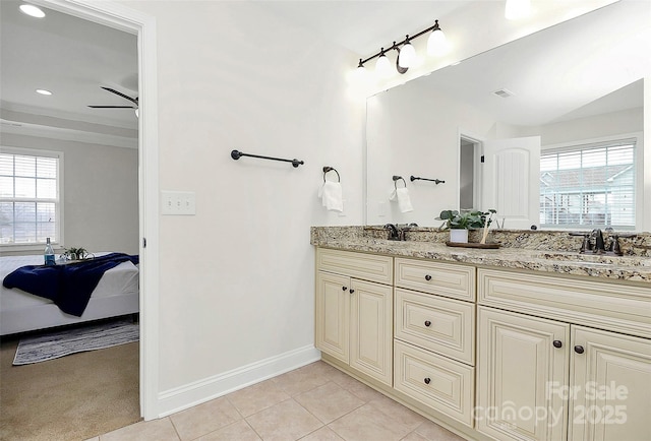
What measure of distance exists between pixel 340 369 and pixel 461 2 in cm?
246

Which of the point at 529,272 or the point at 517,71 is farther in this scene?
the point at 517,71

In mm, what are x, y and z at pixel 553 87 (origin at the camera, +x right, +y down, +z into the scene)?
(1202, -699, 1671)

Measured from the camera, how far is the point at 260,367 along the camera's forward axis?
2.03 m

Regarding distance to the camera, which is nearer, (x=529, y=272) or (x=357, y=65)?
(x=529, y=272)

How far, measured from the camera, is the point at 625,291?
40.3 inches

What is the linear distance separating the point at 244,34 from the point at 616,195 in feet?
7.11

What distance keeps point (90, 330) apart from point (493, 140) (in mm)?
3663

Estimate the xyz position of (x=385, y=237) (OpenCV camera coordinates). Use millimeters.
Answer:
(460, 130, 2455)

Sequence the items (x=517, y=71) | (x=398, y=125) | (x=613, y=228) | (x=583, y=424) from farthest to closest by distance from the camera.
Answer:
(x=398, y=125)
(x=517, y=71)
(x=613, y=228)
(x=583, y=424)

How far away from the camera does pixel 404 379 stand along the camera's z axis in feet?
5.54

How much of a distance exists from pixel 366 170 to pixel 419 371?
1.53 meters

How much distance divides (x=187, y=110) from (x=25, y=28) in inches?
70.2

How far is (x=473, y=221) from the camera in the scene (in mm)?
1883

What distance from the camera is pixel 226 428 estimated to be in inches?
61.6

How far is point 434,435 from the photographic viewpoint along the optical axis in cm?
151

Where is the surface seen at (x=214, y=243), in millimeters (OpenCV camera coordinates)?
(-646, 133, 1841)

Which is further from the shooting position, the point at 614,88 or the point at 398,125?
the point at 398,125

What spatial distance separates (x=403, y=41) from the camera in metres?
2.27

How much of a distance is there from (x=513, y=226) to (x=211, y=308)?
1791 mm

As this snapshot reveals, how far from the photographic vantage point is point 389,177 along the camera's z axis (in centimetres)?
249

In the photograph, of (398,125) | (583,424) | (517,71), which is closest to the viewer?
(583,424)

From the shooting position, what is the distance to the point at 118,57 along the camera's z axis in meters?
2.79
